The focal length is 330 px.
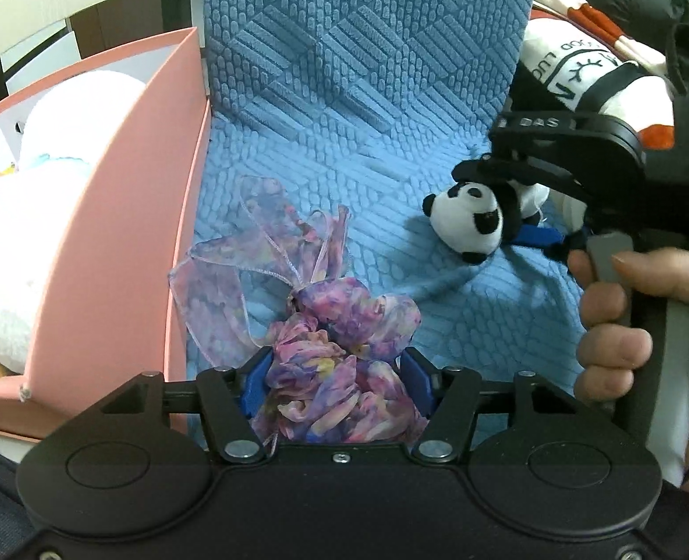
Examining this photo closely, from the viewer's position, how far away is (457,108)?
1.075ft

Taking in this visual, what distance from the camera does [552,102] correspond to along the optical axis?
28.5cm

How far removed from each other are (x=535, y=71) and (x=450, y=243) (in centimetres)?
28.9

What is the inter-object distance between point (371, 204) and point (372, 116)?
0.13 m

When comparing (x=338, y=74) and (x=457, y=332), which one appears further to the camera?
(x=338, y=74)

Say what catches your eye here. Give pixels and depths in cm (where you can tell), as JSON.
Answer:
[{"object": "blue textured blanket", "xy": [342, 127], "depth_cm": 31.9}, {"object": "pink box", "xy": [121, 207]}, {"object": "large plush", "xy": [577, 70], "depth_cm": 24.3}, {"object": "purple floral scarf", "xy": [342, 344]}]

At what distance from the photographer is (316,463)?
0.06 meters

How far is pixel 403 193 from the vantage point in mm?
274

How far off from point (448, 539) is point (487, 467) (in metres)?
0.02

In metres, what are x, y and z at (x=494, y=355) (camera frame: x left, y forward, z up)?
(-0.103, 0.205, -0.051)

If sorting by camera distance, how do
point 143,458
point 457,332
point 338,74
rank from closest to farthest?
point 143,458
point 457,332
point 338,74

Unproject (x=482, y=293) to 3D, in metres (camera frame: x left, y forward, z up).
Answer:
(-0.102, 0.228, -0.009)

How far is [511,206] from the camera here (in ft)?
0.69

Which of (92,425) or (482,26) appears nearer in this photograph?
(92,425)

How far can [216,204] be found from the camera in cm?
25.7

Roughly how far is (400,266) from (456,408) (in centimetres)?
16.2

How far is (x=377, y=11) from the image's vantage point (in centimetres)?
24.4

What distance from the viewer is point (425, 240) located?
0.25 m
